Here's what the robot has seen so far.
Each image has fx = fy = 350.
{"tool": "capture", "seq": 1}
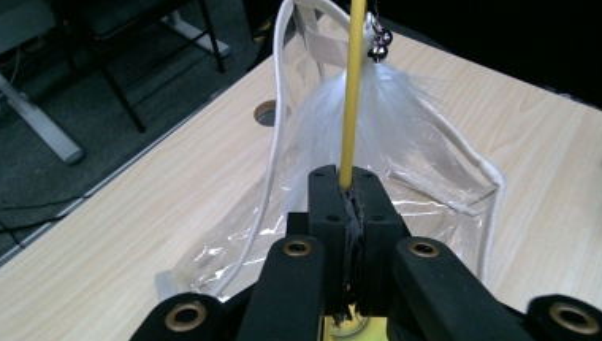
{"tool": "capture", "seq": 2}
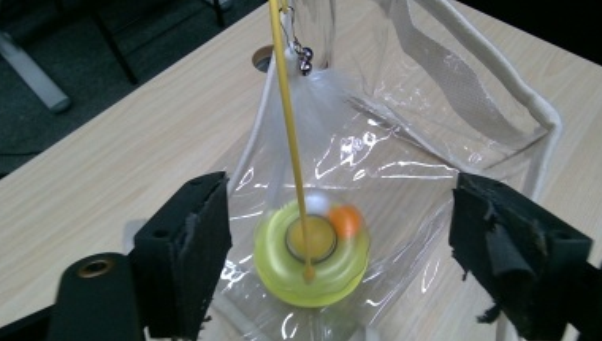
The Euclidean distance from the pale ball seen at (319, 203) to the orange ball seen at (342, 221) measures 2.3 cm.
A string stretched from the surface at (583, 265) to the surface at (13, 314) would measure 37.4 cm.
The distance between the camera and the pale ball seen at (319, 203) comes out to 26.2 cm.
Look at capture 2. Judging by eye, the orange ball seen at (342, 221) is 25.2 cm from the camera.
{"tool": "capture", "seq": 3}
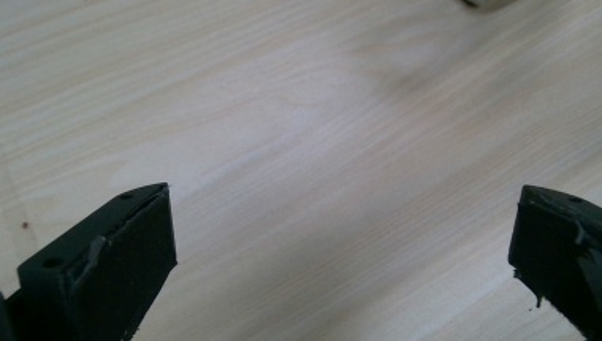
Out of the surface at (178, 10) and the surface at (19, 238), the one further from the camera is the surface at (178, 10).
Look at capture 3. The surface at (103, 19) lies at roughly 22.1 cm from the camera.
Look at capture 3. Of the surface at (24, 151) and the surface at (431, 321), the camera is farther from the surface at (24, 151).
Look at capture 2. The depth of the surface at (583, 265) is 6.4 cm.
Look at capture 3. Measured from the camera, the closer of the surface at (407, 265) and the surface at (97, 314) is the surface at (97, 314).
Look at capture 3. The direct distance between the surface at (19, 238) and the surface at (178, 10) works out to 15.8 cm.
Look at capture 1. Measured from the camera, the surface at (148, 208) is 39.7 cm away.
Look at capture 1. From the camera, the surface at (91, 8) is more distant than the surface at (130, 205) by 66.4 cm.
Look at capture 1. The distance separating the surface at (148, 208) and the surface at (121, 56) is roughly 151.9 cm.
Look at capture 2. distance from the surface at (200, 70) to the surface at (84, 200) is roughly 19.2 cm
